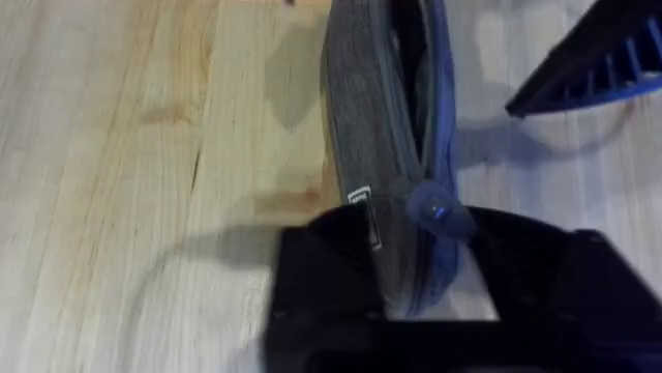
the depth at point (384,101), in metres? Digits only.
0.194
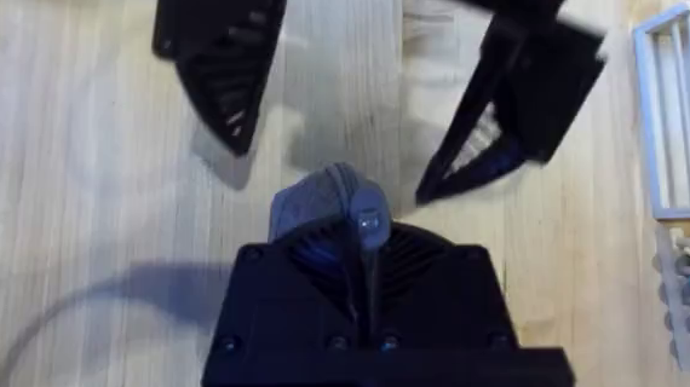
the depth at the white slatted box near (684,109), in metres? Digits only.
0.389
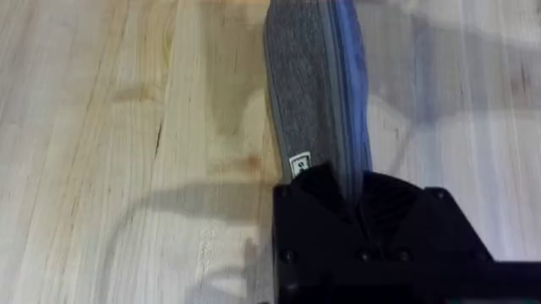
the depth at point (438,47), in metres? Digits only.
0.302
